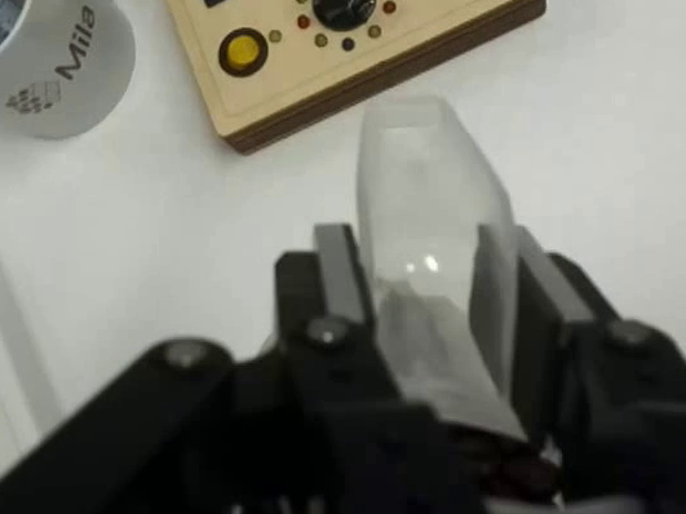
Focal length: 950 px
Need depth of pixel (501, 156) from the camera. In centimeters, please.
Around 41.3 centimeters

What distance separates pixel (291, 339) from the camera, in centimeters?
Around 13.1 centimeters

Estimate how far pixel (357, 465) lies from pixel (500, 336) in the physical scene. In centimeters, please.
Around 6.2 centimeters

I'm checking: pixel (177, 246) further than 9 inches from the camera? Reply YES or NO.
YES

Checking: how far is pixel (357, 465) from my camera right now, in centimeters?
Around 9.8 centimeters

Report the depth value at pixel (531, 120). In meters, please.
Around 0.413 meters

